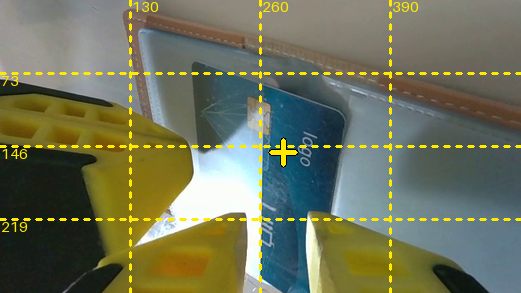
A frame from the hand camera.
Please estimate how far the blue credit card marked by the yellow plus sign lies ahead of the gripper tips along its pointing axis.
1.8 centimetres.
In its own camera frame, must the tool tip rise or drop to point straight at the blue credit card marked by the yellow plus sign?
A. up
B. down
A.
